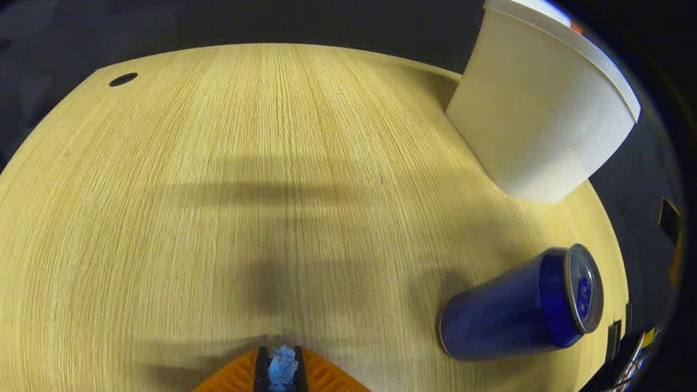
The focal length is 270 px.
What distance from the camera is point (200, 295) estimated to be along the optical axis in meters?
0.139

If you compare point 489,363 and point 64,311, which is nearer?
point 64,311

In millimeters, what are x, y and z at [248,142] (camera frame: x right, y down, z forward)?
(-89, -59, 232)

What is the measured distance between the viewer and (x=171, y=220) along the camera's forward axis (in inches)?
6.53

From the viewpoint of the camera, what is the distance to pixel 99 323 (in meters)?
0.100

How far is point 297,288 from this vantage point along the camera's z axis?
16.1 cm

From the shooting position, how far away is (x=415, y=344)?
0.516 ft

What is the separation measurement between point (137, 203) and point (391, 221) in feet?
0.686

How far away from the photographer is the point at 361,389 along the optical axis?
0.080 m

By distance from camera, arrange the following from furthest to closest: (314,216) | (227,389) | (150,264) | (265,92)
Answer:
(265,92), (314,216), (150,264), (227,389)

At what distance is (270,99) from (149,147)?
0.484 feet

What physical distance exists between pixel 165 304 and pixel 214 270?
0.044 m

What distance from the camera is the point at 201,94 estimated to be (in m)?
0.278

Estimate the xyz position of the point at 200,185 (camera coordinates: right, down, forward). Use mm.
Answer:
(-117, -14, 191)

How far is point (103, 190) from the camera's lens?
0.164 meters

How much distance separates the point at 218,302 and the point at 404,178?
7.85 inches

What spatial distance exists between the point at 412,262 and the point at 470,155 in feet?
0.661

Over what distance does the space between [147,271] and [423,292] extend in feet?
0.663

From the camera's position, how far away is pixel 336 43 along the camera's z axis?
48.5cm

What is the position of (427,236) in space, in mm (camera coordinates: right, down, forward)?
(68, 36, 218)

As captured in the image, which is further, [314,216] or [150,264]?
[314,216]

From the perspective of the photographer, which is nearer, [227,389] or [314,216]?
[227,389]

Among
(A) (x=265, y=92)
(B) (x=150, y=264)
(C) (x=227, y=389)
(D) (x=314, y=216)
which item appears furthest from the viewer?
(A) (x=265, y=92)
